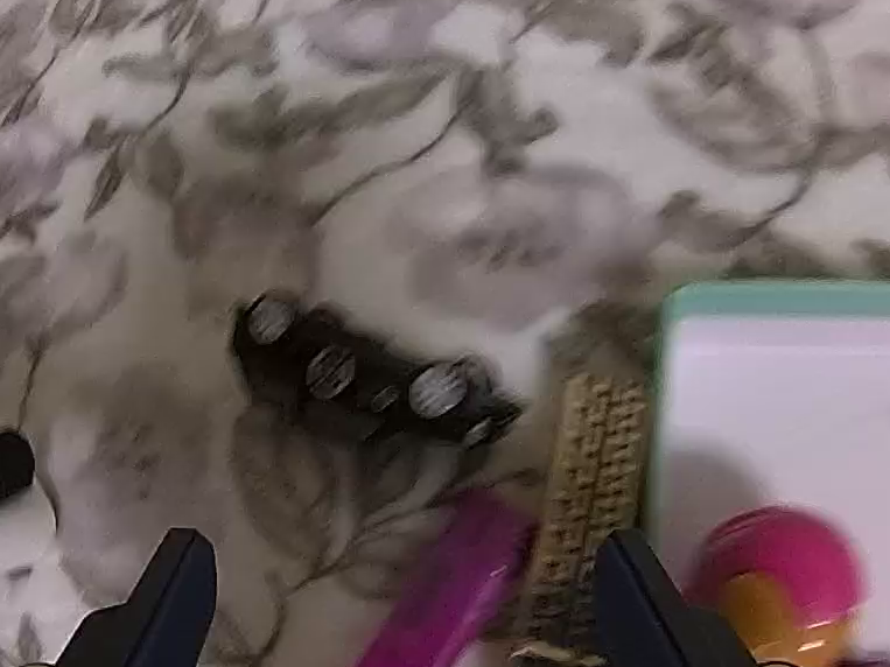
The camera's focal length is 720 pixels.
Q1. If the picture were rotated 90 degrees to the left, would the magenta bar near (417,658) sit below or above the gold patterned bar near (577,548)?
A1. below

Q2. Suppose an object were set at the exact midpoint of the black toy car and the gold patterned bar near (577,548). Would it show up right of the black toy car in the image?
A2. yes

